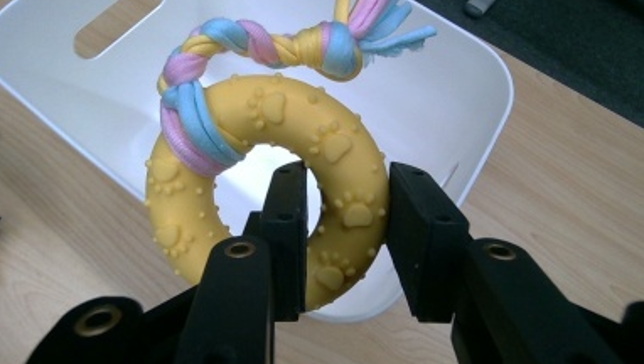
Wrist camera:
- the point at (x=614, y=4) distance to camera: 124 centimetres.
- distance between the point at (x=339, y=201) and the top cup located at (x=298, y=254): Not in frame.
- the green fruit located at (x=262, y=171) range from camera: Not in the image.
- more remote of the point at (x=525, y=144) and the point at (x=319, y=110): The point at (x=525, y=144).
